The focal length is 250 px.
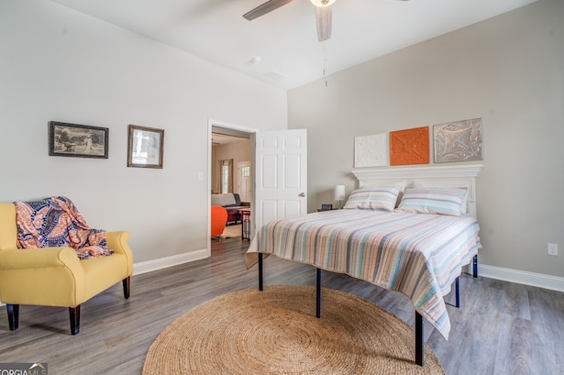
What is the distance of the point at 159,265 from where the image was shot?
127 inches

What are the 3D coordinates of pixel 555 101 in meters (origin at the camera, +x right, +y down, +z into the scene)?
(2.77, -0.87, 2.50)

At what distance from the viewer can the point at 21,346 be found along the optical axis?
1.64m

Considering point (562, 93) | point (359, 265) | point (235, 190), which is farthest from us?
point (235, 190)

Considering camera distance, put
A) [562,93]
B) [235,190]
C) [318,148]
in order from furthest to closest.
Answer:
1. [235,190]
2. [318,148]
3. [562,93]

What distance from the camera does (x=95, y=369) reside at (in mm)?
1432

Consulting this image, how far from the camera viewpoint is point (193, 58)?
3.62 m

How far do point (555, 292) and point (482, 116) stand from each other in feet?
6.39

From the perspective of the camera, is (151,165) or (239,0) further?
(151,165)

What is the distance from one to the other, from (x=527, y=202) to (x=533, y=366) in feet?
6.28

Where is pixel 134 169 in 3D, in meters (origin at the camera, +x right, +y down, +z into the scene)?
(-1.83, -0.23, 3.07)

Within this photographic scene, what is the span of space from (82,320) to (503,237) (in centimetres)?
418

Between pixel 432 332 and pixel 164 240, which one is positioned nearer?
pixel 432 332

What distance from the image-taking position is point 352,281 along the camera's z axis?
9.02ft

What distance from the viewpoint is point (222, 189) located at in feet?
32.3

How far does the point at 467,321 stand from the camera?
1915mm

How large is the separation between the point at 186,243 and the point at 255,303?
175cm

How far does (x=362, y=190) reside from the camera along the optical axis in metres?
3.51

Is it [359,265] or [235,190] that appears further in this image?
[235,190]

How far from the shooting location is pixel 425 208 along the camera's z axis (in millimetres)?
2824

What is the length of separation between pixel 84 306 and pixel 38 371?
87 cm

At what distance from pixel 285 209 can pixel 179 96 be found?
7.71 feet

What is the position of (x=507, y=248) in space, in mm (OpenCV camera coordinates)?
(2511, 674, 2756)
